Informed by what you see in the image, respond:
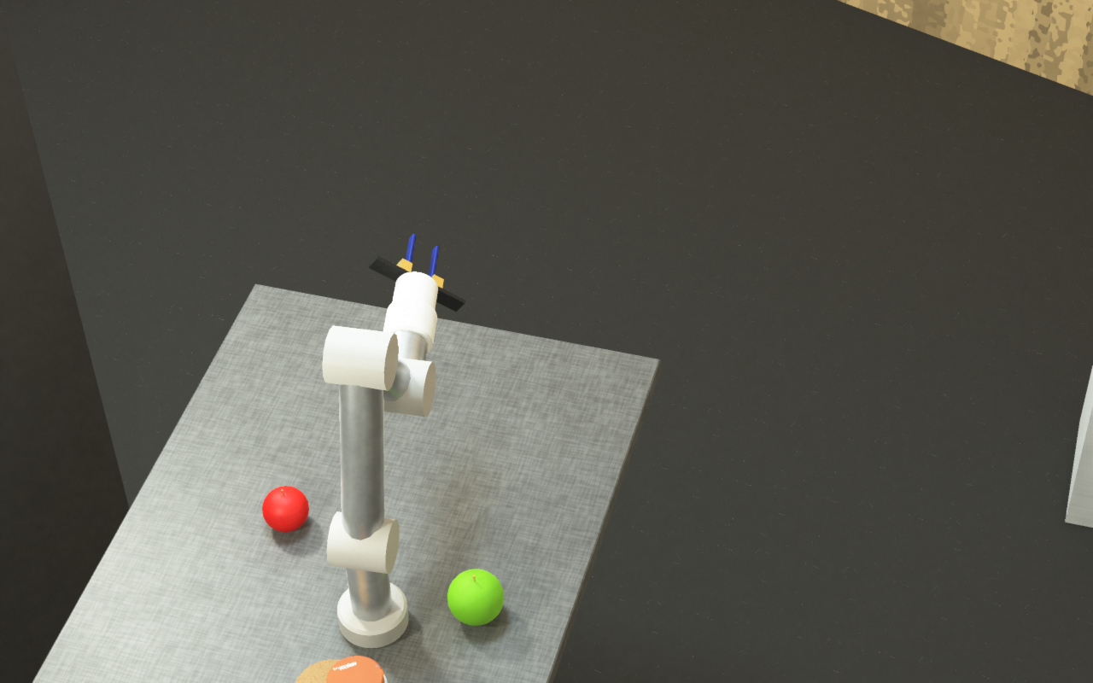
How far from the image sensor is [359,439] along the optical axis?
2.50 meters

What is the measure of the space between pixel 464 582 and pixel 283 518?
284 millimetres

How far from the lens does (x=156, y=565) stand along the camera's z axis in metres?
2.80

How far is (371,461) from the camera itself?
252.1cm

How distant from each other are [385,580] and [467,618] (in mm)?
121

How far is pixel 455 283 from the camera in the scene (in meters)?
4.29

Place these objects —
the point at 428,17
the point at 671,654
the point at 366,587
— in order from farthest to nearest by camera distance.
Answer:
the point at 428,17
the point at 671,654
the point at 366,587

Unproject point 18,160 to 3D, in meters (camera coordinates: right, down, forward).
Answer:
(-0.785, -0.270, 3.078)

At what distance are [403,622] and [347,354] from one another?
43.0 cm

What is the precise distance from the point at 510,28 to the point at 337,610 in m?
2.48

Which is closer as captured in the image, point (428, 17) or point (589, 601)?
point (589, 601)

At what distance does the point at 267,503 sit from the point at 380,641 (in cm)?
26.6

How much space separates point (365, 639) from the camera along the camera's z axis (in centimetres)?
267.4

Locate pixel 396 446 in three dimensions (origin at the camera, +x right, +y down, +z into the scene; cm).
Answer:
(-21.3, 14.9, 294.0)

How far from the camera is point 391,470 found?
2907 millimetres

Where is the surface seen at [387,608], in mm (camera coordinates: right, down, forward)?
(-206, 345, 2676)

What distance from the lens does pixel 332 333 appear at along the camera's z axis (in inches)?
96.85

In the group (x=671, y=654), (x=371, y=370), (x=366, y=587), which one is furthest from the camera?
(x=671, y=654)

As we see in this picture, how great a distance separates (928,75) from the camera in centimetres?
474.8

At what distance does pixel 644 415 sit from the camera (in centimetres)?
299.9

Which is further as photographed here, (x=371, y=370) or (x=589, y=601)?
(x=589, y=601)

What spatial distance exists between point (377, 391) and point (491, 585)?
349mm
